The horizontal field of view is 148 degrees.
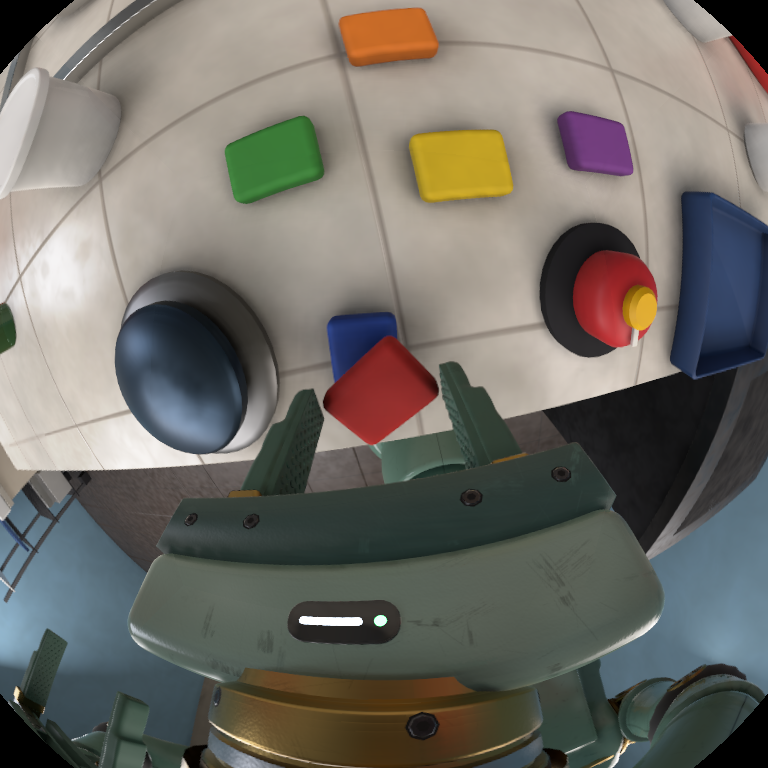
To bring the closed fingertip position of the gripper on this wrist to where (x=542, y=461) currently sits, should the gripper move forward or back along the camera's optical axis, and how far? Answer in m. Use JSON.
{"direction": "back", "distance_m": 0.094}

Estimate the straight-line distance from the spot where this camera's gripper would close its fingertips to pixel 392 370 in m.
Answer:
0.017

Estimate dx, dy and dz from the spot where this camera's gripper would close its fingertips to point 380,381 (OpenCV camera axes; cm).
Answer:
(0.1, -0.6, -0.9)

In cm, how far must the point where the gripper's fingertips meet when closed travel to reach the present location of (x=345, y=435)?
7.7

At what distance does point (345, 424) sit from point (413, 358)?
1.96 inches

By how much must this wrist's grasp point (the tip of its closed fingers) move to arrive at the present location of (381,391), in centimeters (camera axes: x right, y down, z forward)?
(0.1, -0.1, -0.7)

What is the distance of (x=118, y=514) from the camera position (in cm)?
179.8

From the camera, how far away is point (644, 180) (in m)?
0.121

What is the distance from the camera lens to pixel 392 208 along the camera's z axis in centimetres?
14.7

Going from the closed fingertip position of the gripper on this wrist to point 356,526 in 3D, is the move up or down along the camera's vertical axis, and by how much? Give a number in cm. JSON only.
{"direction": "down", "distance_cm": 2.5}

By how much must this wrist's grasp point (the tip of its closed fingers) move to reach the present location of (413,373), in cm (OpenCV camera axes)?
(1.7, -0.9, -1.1)

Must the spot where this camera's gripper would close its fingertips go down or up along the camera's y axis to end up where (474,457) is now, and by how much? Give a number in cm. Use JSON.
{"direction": "down", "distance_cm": 1.8}

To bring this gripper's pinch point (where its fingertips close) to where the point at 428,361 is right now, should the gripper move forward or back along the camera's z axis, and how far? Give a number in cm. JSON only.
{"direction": "forward", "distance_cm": 3.7}

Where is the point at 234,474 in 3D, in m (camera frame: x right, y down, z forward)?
(-0.817, 0.495, 1.434)

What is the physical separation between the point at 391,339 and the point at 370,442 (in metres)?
0.058

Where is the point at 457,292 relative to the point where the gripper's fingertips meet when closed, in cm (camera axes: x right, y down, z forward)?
(4.7, -5.9, 1.7)

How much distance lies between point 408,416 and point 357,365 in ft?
0.122

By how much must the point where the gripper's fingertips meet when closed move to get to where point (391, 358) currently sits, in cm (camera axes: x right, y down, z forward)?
(0.6, -1.6, -1.5)

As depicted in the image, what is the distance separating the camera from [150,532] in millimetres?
1860

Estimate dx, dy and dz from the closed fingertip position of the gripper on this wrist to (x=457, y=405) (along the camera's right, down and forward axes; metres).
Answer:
(0.030, 0.004, -0.043)
